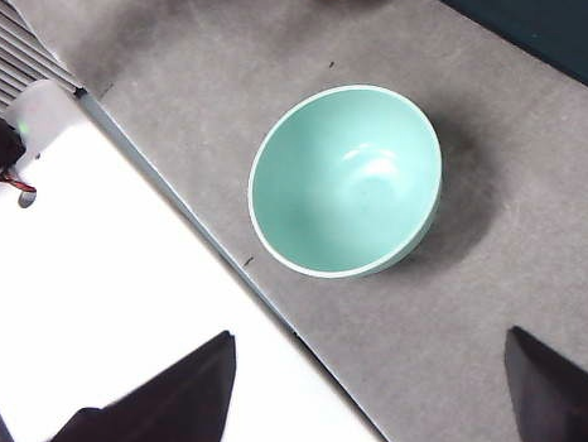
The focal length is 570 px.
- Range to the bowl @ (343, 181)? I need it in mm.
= 383
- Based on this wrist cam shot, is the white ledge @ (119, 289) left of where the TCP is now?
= Yes.
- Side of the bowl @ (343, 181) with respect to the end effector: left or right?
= left
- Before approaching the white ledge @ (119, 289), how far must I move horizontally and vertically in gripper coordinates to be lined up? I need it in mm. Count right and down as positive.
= (-186, 136)
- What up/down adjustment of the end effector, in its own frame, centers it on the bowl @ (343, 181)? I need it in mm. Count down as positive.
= 48
